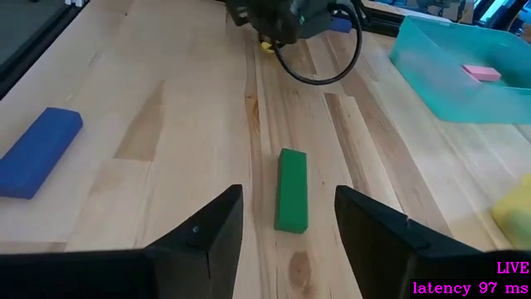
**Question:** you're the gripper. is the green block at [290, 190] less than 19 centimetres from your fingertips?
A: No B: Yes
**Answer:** B: Yes

